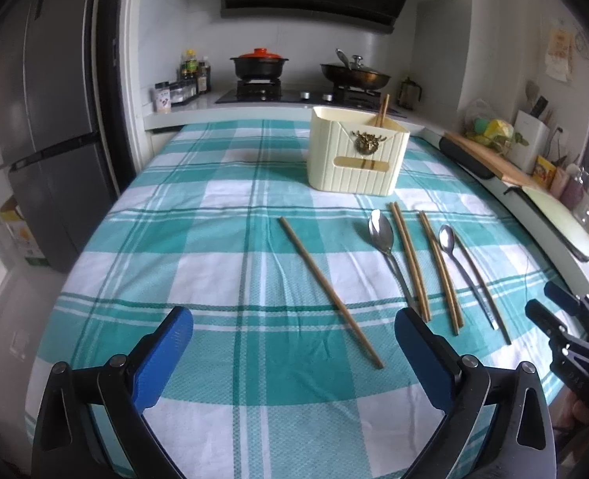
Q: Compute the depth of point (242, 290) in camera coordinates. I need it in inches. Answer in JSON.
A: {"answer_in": 9.6}
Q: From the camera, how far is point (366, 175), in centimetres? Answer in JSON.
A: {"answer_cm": 39.0}
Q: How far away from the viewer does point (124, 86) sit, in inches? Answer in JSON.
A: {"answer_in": 19.8}
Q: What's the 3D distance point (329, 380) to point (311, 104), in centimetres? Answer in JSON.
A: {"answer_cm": 83.6}
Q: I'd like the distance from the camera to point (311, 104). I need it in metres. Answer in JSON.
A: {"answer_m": 0.765}
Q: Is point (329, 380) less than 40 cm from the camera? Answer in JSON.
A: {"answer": true}
